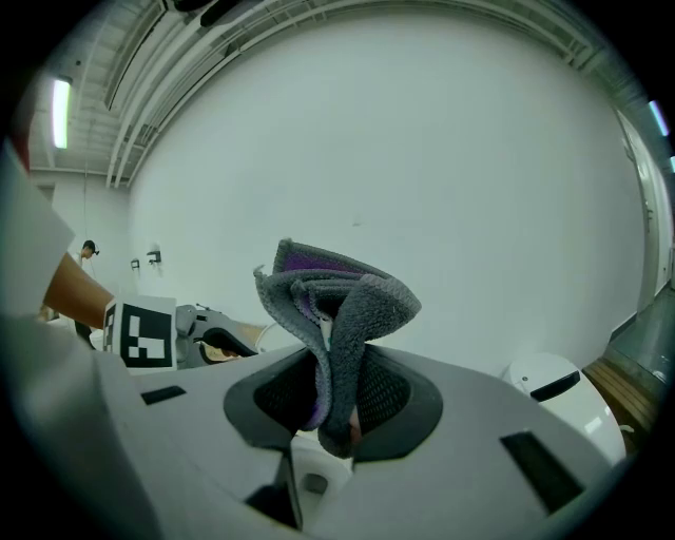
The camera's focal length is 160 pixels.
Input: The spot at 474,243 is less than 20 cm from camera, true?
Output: No.
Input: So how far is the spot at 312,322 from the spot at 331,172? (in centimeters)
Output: 54.1 cm.
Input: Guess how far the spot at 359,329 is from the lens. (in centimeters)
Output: 8.6 cm.
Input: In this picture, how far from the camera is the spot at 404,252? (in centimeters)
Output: 47.2 cm.
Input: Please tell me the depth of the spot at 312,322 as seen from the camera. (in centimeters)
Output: 9.4 cm.
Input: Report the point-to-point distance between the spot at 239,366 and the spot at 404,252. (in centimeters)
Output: 49.1 cm.
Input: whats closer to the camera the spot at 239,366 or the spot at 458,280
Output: The spot at 239,366.
